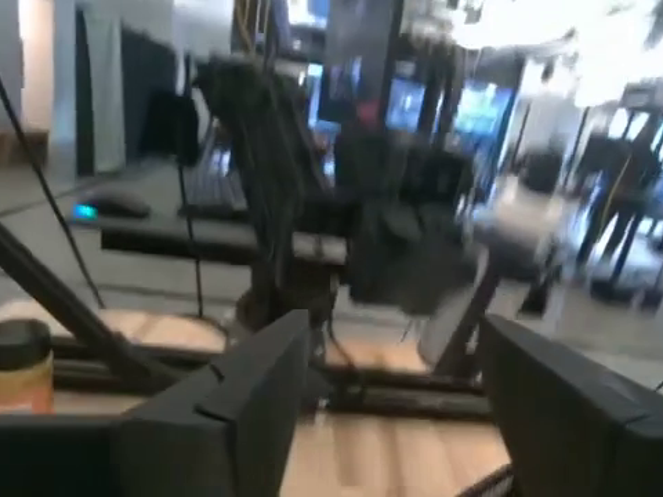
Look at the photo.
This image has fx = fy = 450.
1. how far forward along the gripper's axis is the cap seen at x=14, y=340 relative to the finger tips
19.4cm from the fingertips.
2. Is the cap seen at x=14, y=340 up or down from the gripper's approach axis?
Move the gripper down.
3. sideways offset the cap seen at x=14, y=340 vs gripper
For the cap seen at x=14, y=340: 27.2cm left.
